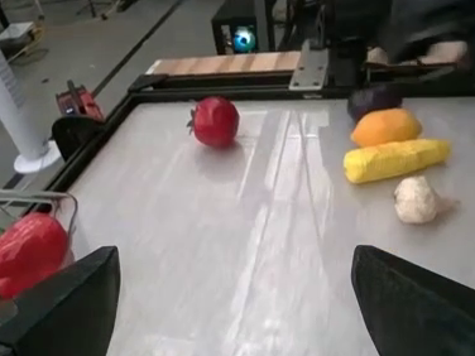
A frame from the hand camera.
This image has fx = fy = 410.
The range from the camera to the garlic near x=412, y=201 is 40 cm.
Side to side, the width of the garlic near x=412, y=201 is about 5 cm.
